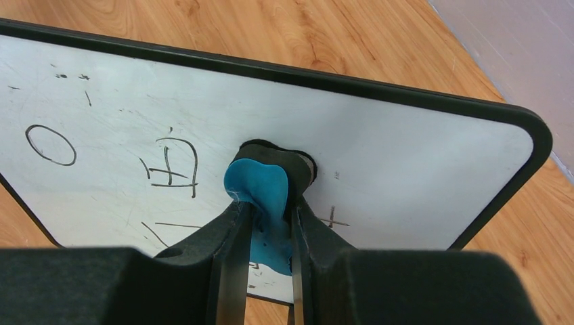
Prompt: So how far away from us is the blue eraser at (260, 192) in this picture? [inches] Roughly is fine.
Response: ~5 inches

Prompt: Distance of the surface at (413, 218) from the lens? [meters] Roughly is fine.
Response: ~0.15 meters

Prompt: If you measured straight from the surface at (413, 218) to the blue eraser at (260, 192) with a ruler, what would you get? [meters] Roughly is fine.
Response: ~0.09 meters

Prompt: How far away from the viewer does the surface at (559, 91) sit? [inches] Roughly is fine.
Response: ~10 inches

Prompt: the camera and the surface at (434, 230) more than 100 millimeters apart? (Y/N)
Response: Y

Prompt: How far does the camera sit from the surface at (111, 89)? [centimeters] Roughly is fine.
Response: ~13 centimeters

